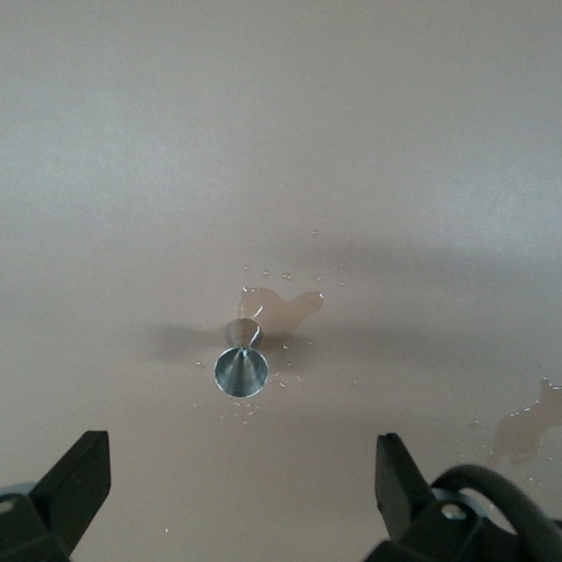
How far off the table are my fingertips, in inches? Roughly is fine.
roughly 14 in

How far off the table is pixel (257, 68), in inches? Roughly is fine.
roughly 0 in

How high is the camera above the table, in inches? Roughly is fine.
roughly 20 in

